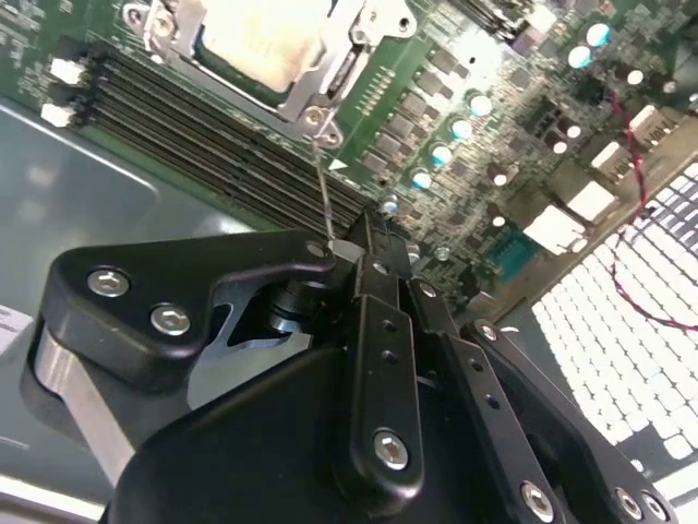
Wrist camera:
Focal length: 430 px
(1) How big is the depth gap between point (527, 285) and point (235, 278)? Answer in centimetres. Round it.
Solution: Approximately 12 cm.
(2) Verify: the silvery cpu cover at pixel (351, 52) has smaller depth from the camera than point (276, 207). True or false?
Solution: True.
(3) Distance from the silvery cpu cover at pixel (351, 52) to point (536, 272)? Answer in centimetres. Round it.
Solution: Approximately 13 cm.
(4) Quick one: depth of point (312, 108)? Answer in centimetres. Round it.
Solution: Approximately 19 cm.
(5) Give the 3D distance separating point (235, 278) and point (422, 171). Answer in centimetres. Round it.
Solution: Approximately 14 cm.
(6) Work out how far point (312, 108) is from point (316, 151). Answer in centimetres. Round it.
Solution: Approximately 2 cm.
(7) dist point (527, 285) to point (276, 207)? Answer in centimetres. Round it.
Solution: Approximately 13 cm.
